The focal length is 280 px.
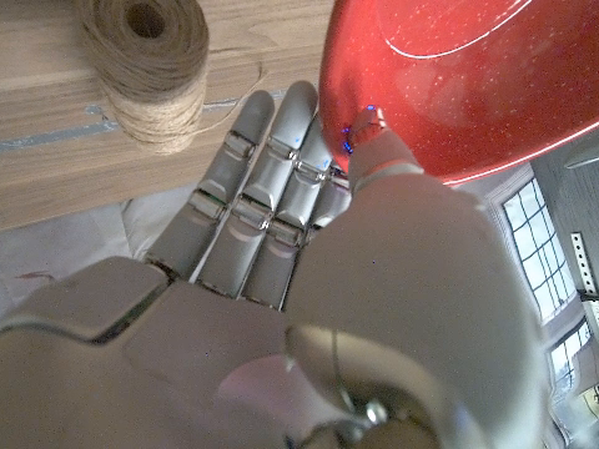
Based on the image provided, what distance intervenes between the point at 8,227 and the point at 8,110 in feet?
1.076

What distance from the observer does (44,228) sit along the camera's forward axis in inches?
17.16

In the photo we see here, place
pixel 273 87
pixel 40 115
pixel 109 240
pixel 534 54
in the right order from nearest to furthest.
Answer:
pixel 534 54 < pixel 40 115 < pixel 273 87 < pixel 109 240

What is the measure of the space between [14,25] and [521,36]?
0.272 metres

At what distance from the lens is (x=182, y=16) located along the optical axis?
0.496 feet

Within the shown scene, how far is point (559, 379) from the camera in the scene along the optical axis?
0.810 meters

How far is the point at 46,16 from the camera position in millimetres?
155

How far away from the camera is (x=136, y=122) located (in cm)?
17.3

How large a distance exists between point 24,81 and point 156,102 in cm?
12.8

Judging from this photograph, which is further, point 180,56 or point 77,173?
point 77,173

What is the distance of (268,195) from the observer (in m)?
0.109

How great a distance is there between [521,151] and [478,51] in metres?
0.050

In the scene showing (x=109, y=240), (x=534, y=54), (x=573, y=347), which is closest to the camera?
(x=534, y=54)

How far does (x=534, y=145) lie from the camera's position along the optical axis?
0.490 feet

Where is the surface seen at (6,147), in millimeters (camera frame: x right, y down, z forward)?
(-280, -68, 242)

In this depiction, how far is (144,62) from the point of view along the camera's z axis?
137 millimetres

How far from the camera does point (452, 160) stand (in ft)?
0.515

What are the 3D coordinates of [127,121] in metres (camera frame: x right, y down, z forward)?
(-0.114, -0.063, 0.175)

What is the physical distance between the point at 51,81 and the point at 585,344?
128.1cm

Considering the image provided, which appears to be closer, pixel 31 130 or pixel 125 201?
pixel 31 130

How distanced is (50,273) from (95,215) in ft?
0.372

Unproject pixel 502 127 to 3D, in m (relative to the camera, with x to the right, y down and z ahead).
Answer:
(0.103, -0.046, 0.155)

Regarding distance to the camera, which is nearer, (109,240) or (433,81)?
(433,81)
